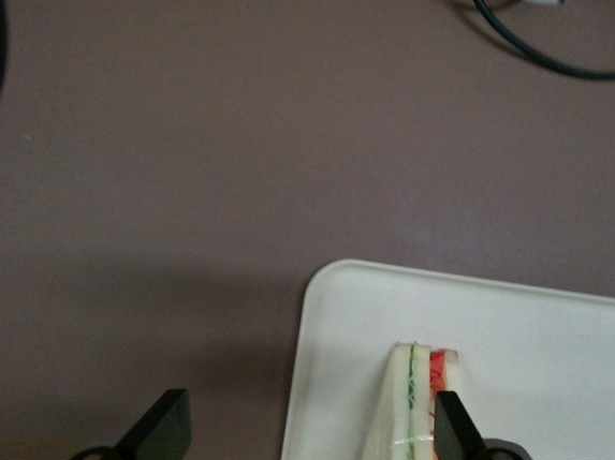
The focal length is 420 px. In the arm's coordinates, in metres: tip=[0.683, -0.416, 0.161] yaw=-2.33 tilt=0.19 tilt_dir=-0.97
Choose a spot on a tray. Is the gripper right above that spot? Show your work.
Tray: pixel (558, 366)
Spot straight below the gripper: (321, 336)
Offset right in the picture ≈ 0.184 m
Offset up in the picture ≈ -0.028 m
Picture right, in the arm's axes = (cos(yaw), sin(yaw)) = (cos(-2.33), sin(-2.33)) = (-0.688, -0.725)
Picture up, in the arm's axes = (-sin(yaw), cos(yaw)) = (0.725, -0.688)
Move = offset right * picture right + offset up * picture up = 0.184 * (-0.688, -0.725) + (-0.028) * (0.725, -0.688) = (-0.147, -0.114) m
Goal = tip + move = (0.683, -0.416) + (-0.147, -0.114) = (0.536, -0.530) m
Length of the move = sqrt((-0.147)^2 + (-0.114)^2) = 0.186 m
Lined up (within 0.02 m)? 0.186 >= 0.02, so no
